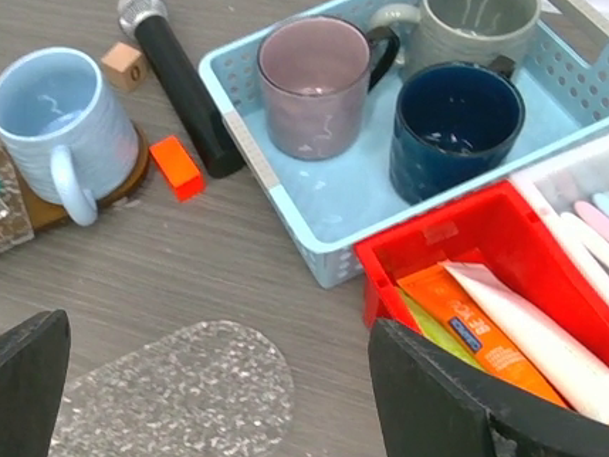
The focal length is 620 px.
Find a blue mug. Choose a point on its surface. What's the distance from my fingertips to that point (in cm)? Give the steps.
Where the fingertips would meet: at (213, 331), depth: about 14.9 cm
Blue mug: at (61, 83), depth: about 50.9 cm
Ahead = object depth - fingertip depth = 50.9 - 14.9 = 36.0 cm
Right of the fingertips: about -13.4 cm
Down from the fingertips: about -16.5 cm
Straight-line distance = sqrt(ahead^2 + right^2 + down^2) = sqrt(36.0^2 + (-13.4)^2 + (-16.5)^2) = 41.8 cm
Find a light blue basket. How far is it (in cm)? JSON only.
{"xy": [337, 203], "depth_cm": 51.5}
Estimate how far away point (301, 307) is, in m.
0.48
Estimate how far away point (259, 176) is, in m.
0.44
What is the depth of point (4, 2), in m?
0.70
